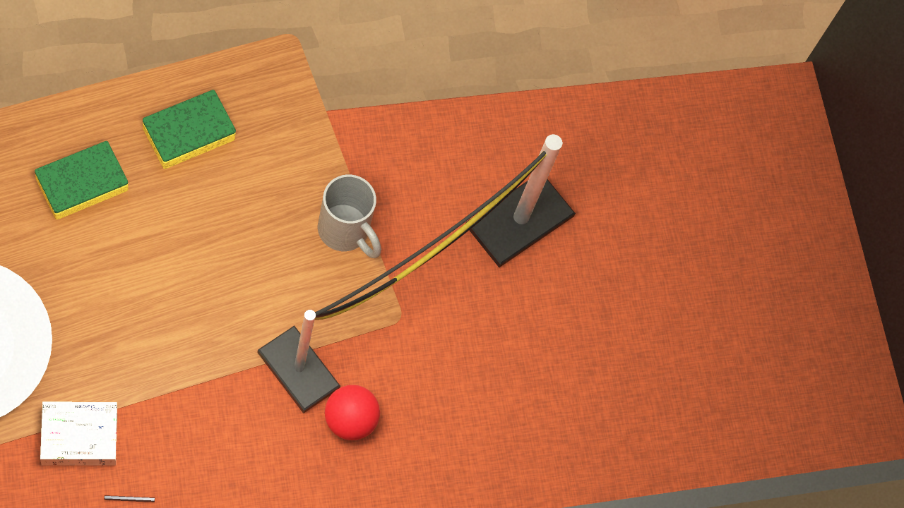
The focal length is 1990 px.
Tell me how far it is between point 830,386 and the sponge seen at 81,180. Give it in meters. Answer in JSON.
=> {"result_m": 0.98}
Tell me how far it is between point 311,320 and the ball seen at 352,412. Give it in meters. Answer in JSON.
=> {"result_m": 0.16}
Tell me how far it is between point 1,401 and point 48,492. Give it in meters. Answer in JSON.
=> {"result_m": 0.12}
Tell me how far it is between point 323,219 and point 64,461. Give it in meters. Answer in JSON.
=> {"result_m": 0.43}
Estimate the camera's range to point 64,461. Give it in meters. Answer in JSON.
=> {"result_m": 2.34}
